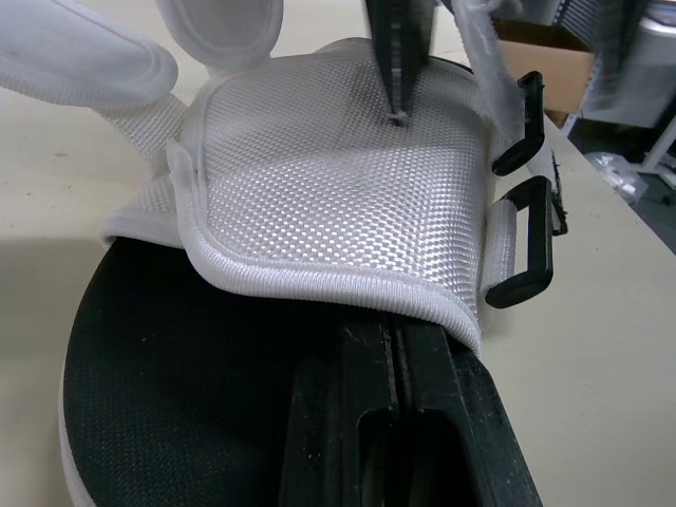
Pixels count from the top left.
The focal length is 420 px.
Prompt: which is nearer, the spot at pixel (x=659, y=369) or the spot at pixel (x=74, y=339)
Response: Checking the spot at pixel (x=659, y=369) against the spot at pixel (x=74, y=339), the one with less depth is the spot at pixel (x=74, y=339).

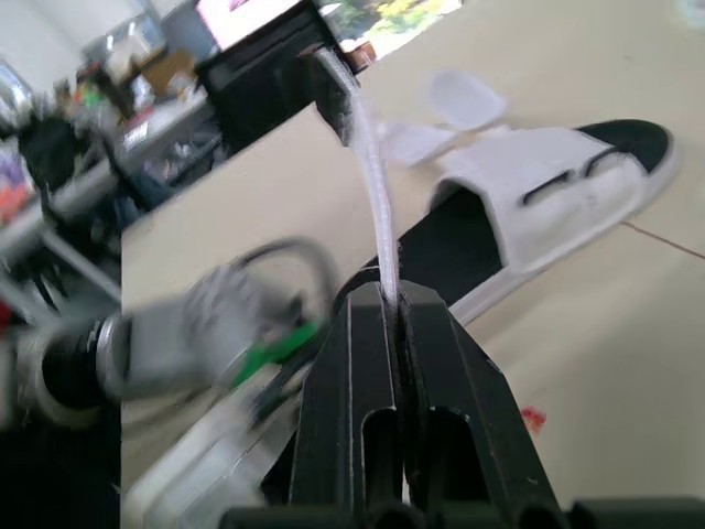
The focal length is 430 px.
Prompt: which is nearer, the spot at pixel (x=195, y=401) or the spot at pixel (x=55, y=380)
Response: Checking the spot at pixel (x=195, y=401) against the spot at pixel (x=55, y=380), the one with less depth is the spot at pixel (x=55, y=380).

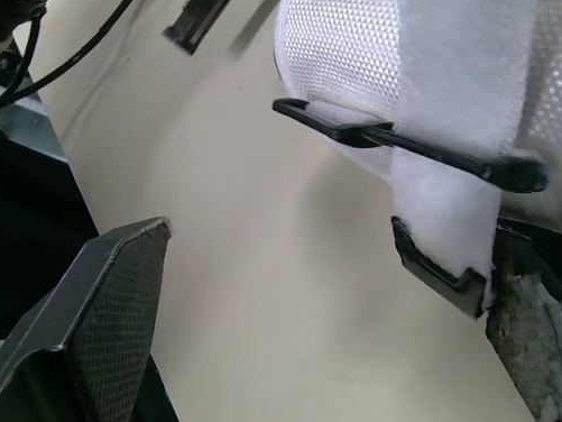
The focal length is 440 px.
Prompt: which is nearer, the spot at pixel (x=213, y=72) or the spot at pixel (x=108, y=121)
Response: Checking the spot at pixel (x=213, y=72) against the spot at pixel (x=108, y=121), the one with less depth is the spot at pixel (x=213, y=72).

